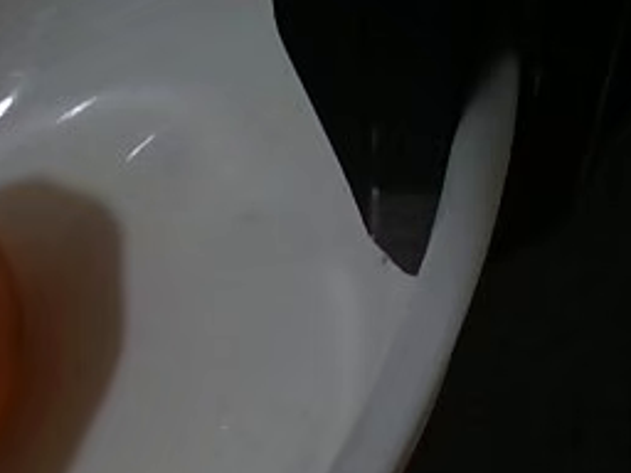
Q: closer to camera: the point at (533, 402) or the point at (481, 171)?
A: the point at (533, 402)
B: the point at (481, 171)
A: B: the point at (481, 171)
Q: closer to camera: the point at (57, 227) or the point at (602, 107)?
A: the point at (57, 227)
B: the point at (602, 107)
A: B: the point at (602, 107)
Q: closer to camera: the point at (415, 225) or the point at (146, 439)?
A: the point at (146, 439)
B: the point at (415, 225)
A: B: the point at (415, 225)
Q: Estimate the camera's range to the point at (306, 65).
A: 77 millimeters
B: 36 millimeters
A: A: 77 millimeters
